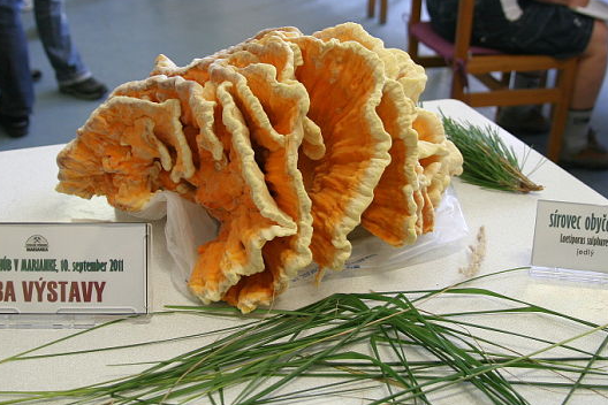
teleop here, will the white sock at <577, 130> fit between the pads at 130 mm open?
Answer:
yes
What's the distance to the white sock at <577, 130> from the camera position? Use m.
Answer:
4.229 m
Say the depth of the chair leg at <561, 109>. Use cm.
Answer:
414.4 cm
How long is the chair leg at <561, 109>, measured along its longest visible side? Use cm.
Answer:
42.6 cm
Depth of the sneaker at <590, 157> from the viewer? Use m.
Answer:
4.259 m
